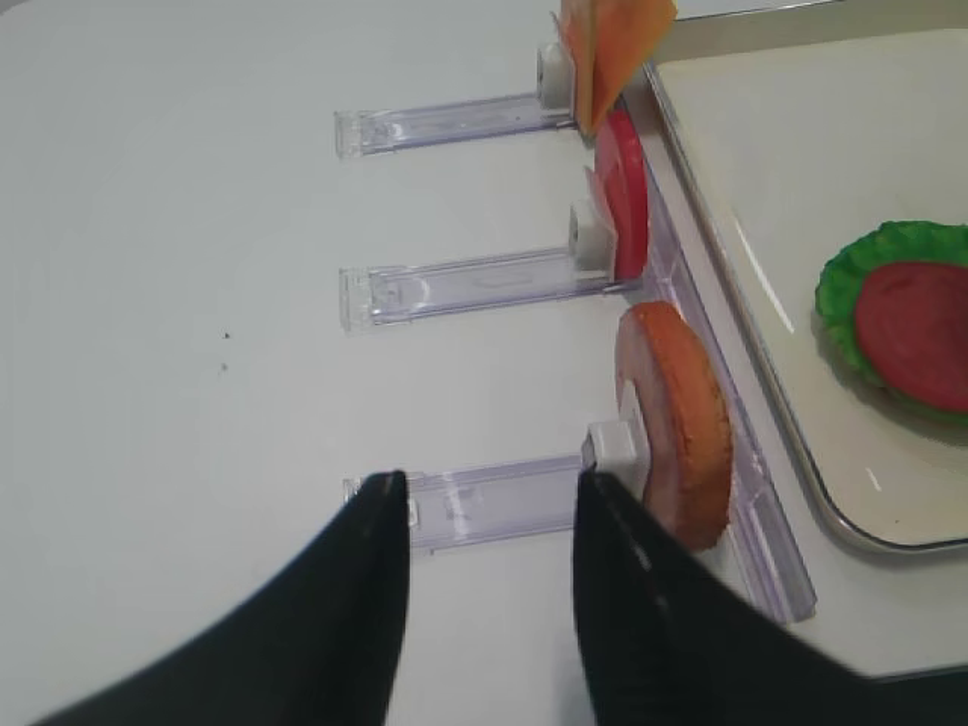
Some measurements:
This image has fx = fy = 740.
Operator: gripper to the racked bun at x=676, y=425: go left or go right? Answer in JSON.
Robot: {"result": "right"}
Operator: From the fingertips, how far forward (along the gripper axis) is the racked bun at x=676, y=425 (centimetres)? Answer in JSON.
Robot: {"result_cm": 11.4}
